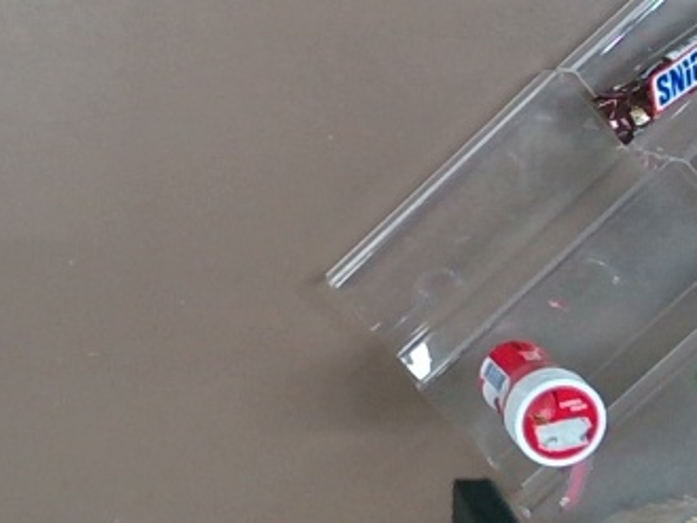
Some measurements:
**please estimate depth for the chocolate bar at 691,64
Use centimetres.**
56.4 cm

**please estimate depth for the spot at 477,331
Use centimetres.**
62.9 cm

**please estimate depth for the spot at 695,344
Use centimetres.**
64.1 cm

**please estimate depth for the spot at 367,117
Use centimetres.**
60.1 cm

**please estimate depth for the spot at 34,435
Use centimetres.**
62.3 cm

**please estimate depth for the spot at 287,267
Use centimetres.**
61.4 cm

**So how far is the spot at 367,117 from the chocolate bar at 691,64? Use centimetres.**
21.4 cm

